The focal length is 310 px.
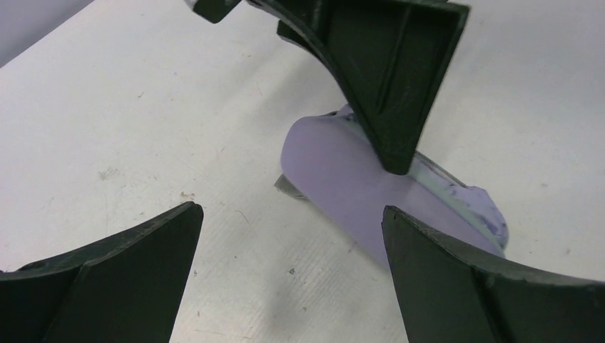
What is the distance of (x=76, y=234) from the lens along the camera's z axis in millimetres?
300

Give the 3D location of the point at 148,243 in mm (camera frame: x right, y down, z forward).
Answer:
(-49, 22, 99)

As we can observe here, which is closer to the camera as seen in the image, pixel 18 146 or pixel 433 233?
pixel 433 233

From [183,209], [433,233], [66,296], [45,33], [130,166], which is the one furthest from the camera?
[45,33]

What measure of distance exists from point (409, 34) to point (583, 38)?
1.068 feet

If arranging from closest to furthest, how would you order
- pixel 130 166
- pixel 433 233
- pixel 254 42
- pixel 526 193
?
pixel 433 233, pixel 526 193, pixel 130 166, pixel 254 42

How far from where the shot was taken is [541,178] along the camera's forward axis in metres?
0.272

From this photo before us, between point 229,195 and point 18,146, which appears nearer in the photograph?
point 229,195

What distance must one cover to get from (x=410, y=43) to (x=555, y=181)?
0.741ft

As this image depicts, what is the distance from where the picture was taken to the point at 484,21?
35.3cm

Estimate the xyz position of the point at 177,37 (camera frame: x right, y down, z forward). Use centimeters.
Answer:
(-16.2, -18.0, 40.1)

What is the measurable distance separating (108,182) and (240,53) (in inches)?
8.24

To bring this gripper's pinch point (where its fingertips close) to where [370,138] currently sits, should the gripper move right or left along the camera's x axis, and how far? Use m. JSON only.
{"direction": "right", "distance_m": 0.041}

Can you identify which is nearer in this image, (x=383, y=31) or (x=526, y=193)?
(x=383, y=31)

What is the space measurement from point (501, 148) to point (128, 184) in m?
0.371

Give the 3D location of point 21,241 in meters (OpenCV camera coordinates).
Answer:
(-0.277, 0.066, 0.302)

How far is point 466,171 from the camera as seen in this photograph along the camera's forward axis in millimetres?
283

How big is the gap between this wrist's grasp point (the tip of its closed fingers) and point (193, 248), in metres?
0.048

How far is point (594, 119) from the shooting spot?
0.949 ft

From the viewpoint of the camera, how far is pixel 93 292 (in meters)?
0.073

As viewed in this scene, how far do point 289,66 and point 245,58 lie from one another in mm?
57

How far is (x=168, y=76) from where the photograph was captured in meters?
0.373

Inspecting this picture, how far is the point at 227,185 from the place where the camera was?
304 mm

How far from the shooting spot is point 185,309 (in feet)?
0.856

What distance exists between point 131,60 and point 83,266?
398 mm

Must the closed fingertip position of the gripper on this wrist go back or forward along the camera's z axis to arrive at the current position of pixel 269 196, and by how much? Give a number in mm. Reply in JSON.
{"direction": "forward", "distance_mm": 146}

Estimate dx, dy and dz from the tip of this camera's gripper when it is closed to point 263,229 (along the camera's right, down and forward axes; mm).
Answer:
(-29, 32, 133)
